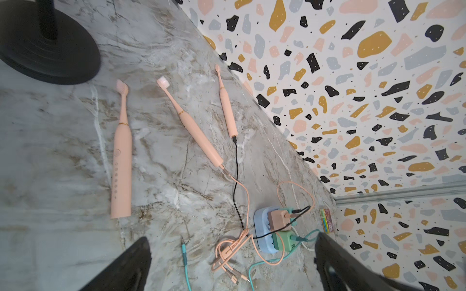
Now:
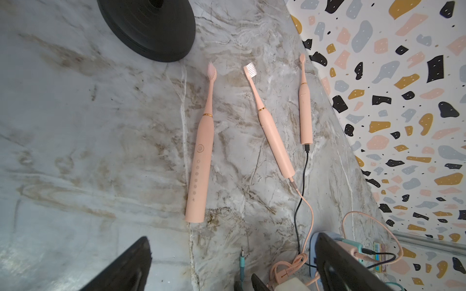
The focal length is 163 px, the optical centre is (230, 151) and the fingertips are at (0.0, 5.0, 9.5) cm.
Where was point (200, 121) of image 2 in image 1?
[116, 130]
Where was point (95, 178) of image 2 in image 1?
[2, 196]
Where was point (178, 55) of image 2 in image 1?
[84, 77]
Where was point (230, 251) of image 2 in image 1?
[169, 240]
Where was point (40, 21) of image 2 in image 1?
out of view
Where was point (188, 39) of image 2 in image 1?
[92, 62]
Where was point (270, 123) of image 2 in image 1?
[192, 123]
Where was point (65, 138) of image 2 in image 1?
out of view
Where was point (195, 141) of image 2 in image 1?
[113, 148]
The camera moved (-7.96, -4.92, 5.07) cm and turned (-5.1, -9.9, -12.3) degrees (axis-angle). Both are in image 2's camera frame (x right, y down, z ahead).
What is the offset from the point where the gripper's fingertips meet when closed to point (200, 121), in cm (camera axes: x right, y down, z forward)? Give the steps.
Match in image 1: (116, 130)
Lens distortion: small
Without the rotation = (116, 130) rotated by (5.1, 9.9, 12.3) degrees = (160, 98)
Shift in x = 160 − 200 = -40 px
Pixels from centre = 160 − 230 = -70 px
Depth = (focal length × move right − pixels from centre × move ahead) / shift = (163 × (-7.96) − (-70) × 5.07) / (-40) = (-1297.48 − (-354.9)) / (-40) = -942.58 / (-40) = 23.6 cm
Right of the camera ≈ -4.3 cm
Down from the camera ≈ -4.0 cm
Offset = (right, down, depth) − fingertips = (-4.3, -4.0, 23.6) − (0.0, 5.0, 9.5) = (-4.3, -9.0, 14.1) cm
Between the fingers? no
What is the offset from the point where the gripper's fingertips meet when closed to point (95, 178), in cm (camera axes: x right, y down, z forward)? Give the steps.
Match in image 1: (2, 196)
Lens distortion: small
Without the rotation = (2, 196) rotated by (5.1, 9.9, 12.3) degrees = (69, 137)
Shift in y = 137 − 178 = -41 px
Pixels from centre = 137 − 151 = -14 px
Depth = (focal length × move down − pixels from centre × move ahead) / shift = (163 × (-4.92) − (-14) × 5.07) / (-41) = (-801.96 − (-70.98)) / (-41) = -730.98 / (-41) = 17.8 cm
Right of the camera ≈ -14.7 cm
Down from the camera ≈ 2.8 cm
Offset = (right, down, depth) − fingertips = (-14.7, 2.8, 17.8) − (0.0, 5.0, 9.5) = (-14.7, -2.2, 8.3) cm
Between the fingers? no
